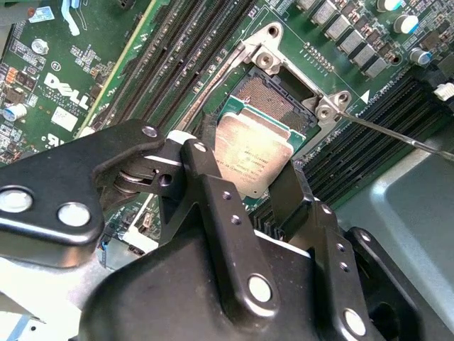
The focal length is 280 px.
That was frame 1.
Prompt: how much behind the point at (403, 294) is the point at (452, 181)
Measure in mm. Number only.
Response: 68

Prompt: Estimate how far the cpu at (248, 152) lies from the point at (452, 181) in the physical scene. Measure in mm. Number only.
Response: 119

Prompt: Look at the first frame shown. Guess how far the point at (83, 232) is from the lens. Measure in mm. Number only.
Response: 59

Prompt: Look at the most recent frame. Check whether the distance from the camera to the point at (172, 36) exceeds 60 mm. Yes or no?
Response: yes

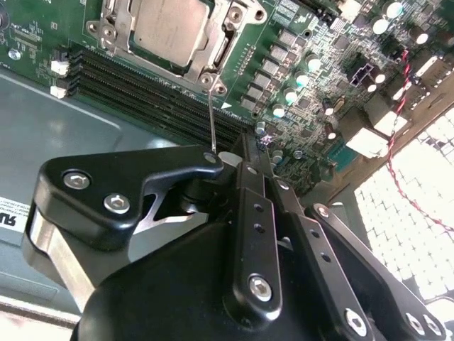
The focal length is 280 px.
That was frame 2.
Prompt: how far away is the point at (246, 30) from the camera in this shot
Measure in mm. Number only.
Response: 177

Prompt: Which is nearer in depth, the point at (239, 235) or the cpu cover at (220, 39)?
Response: point at (239, 235)

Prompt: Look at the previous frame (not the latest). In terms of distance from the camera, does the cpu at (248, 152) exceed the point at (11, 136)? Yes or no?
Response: no

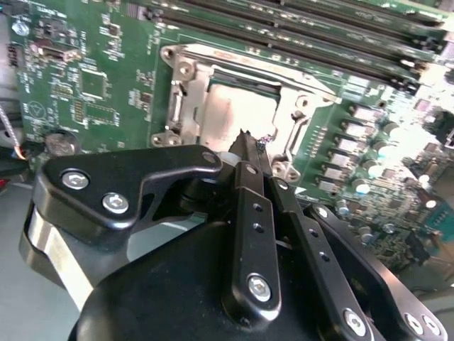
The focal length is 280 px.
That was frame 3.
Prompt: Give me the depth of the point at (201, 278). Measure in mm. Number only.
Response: 68

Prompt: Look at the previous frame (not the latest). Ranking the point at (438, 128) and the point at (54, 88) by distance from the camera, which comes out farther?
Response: point at (54, 88)

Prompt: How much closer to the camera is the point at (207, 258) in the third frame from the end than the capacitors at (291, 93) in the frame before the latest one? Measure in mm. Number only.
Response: 123

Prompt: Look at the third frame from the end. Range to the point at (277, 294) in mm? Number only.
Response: 64

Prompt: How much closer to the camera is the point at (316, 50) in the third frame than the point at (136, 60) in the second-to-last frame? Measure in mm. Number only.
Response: 46

